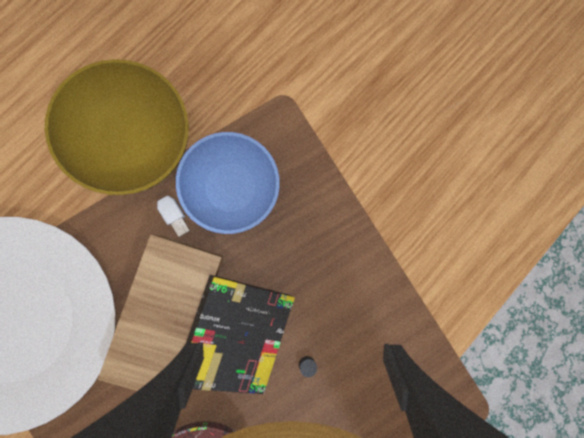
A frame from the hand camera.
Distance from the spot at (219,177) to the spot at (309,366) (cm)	20.9
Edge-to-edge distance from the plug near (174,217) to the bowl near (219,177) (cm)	1.3
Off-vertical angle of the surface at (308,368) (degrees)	90
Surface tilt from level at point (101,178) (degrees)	47
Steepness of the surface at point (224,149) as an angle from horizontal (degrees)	54
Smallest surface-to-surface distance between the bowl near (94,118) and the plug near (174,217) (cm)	1.7
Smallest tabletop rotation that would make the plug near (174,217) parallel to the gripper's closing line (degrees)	58
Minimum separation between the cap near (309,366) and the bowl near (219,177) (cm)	14.2
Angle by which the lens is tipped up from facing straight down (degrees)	7
